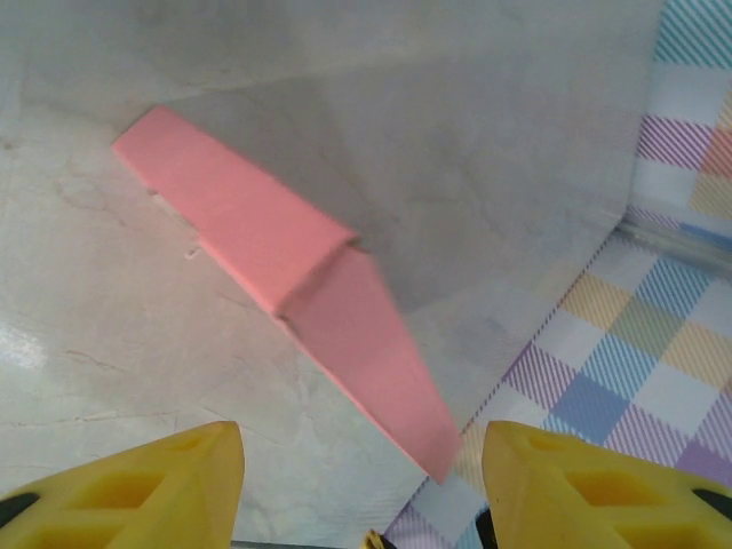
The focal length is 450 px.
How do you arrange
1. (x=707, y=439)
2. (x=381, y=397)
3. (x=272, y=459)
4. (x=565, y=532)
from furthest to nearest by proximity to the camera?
1. (x=707, y=439)
2. (x=272, y=459)
3. (x=381, y=397)
4. (x=565, y=532)

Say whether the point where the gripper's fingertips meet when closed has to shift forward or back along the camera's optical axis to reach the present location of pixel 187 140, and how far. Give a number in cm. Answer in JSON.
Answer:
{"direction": "forward", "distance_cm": 7.0}

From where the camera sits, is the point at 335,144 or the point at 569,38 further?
the point at 569,38

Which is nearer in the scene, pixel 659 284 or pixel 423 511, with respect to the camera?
pixel 423 511

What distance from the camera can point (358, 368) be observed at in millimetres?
137

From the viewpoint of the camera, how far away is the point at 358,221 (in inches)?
12.14

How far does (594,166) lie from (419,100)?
1.268 feet

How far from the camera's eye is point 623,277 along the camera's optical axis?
819mm

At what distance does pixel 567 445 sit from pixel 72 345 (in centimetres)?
21.5

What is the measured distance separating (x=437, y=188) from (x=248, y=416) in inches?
8.82

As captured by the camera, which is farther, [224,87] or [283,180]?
[283,180]

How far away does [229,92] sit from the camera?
20.5cm

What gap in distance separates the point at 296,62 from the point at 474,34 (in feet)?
0.484

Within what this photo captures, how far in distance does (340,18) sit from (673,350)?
772mm

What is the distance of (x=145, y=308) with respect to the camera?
0.742ft

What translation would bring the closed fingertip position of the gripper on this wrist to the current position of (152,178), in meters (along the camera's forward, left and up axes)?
(0.065, 0.074, 0.069)

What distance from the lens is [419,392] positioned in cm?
18.0

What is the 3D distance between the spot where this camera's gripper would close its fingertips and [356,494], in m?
0.487

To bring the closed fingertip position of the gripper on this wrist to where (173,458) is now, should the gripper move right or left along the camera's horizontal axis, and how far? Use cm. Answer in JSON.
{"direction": "left", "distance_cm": 3.1}

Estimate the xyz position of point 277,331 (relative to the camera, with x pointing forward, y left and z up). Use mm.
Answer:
(302, 55, -37)

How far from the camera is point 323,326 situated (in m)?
0.116

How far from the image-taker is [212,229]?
0.421ft

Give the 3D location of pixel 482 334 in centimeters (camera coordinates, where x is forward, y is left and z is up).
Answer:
(57.3, -15.6, -7.5)

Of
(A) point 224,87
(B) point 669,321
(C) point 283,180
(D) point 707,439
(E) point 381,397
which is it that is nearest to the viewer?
(E) point 381,397

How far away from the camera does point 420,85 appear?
290mm

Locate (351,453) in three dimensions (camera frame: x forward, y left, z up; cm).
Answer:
(46.8, 0.8, -18.5)

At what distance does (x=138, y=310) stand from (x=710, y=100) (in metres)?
0.707
